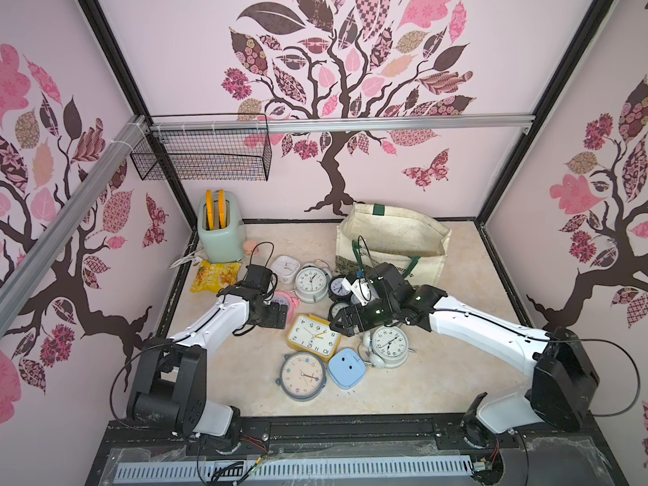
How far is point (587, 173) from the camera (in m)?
0.783
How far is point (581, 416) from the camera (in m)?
0.432
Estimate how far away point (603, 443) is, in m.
0.751
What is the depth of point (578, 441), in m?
0.745
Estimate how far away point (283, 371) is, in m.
0.828
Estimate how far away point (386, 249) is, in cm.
108.1
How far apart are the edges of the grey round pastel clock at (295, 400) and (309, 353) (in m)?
0.124
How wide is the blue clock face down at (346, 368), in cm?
9.7
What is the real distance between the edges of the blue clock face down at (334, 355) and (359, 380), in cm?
9.3
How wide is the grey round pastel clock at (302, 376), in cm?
12.6
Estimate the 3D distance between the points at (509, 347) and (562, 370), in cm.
6.8
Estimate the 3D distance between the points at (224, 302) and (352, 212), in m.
0.513
